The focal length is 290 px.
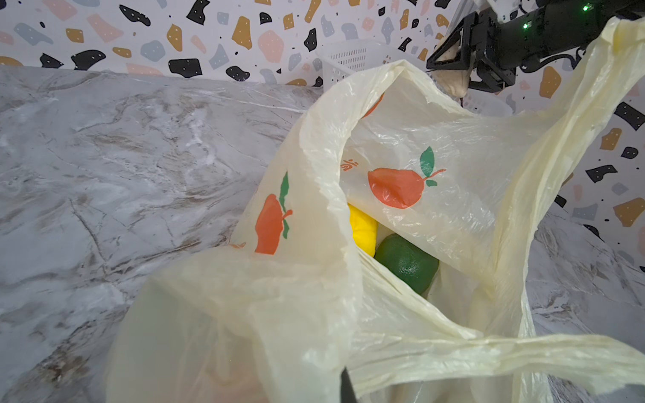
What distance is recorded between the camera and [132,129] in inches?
16.13

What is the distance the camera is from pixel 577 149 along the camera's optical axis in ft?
0.60

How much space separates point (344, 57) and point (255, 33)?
0.605ft

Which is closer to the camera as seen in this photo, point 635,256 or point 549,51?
point 549,51

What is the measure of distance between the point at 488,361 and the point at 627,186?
684mm

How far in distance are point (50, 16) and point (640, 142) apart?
3.338ft

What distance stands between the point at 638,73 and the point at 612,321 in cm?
37.5

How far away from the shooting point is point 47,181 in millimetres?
316

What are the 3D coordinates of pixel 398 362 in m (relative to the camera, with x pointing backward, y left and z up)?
(-0.110, -0.030, -0.059)

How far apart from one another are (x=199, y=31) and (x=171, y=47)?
0.06 meters

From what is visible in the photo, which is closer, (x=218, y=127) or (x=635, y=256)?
(x=218, y=127)

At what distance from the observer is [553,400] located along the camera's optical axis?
282 millimetres

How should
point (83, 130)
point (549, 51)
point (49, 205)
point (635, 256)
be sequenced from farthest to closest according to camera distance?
point (635, 256)
point (83, 130)
point (549, 51)
point (49, 205)

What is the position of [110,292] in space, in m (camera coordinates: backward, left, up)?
(-0.253, 0.184, -0.074)

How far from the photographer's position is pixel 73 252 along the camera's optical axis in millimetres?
269

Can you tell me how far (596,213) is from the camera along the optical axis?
589 mm

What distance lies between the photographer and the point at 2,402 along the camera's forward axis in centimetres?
18.9

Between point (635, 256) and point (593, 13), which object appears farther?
point (635, 256)

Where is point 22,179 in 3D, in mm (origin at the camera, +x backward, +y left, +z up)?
(-311, 315, 22)

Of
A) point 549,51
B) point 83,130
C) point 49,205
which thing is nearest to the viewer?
point 49,205

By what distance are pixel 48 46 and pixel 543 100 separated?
0.95 metres

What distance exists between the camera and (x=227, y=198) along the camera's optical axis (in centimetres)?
36.4

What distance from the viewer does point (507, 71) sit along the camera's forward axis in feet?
1.35
